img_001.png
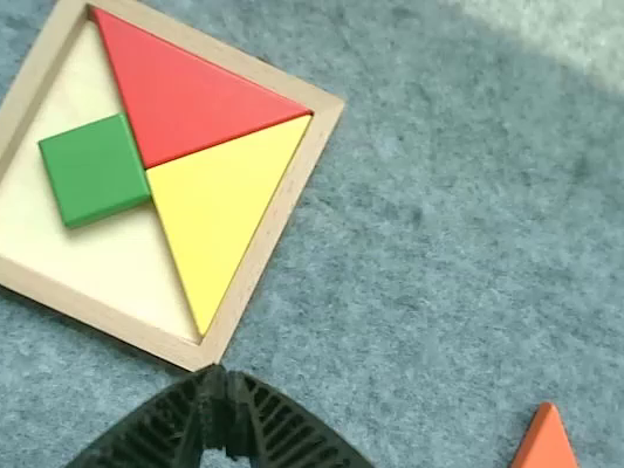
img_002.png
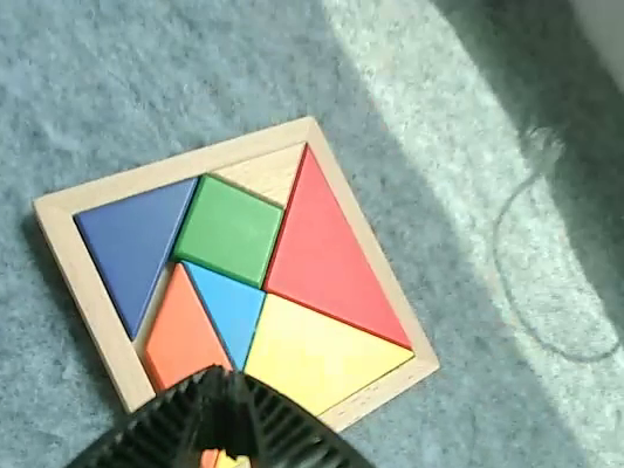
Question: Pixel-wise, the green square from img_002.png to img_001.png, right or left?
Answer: Left.

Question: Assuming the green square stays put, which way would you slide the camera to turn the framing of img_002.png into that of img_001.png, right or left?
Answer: Right.

